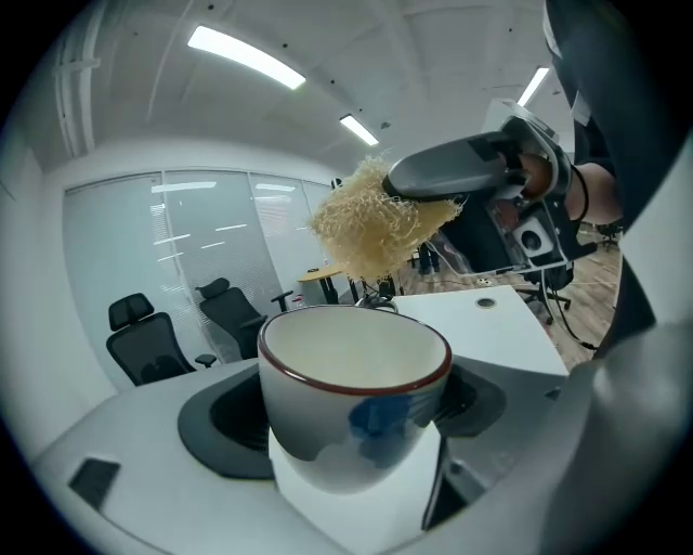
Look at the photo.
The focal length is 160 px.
quick check: the spot at (458,334) or the spot at (259,284) closer to cam?
spot at (458,334)
Farther one, the spot at (237,261) or the spot at (271,250)?
spot at (271,250)
Which one is more distant from the lens: the spot at (459,330) or the spot at (300,129)?
spot at (300,129)
Need depth of the spot at (323,261) from the camera. Answer in m. A rough figure will do. Leave out the unit.
3.0
